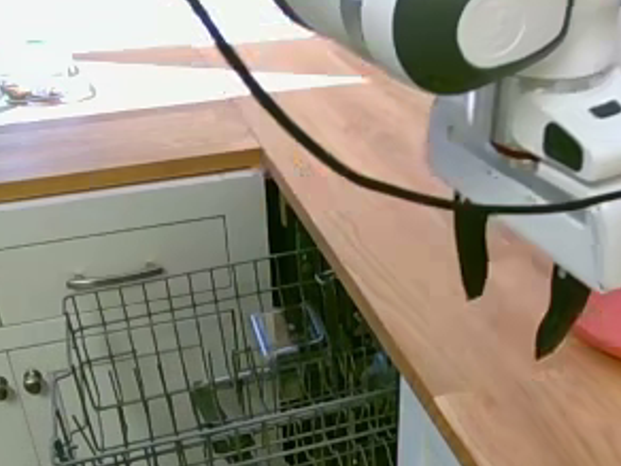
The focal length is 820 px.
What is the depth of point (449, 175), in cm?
61.3
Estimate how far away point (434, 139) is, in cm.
61.4
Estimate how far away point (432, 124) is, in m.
0.61
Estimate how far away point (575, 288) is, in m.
0.56
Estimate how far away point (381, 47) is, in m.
0.42
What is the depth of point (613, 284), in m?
0.50
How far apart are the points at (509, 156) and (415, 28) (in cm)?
15.4
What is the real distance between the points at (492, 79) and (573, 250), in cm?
14.8
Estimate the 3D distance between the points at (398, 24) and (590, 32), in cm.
13.0
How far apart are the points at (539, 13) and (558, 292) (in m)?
0.21
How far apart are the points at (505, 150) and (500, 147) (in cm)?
0.4
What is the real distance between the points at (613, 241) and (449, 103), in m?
0.17
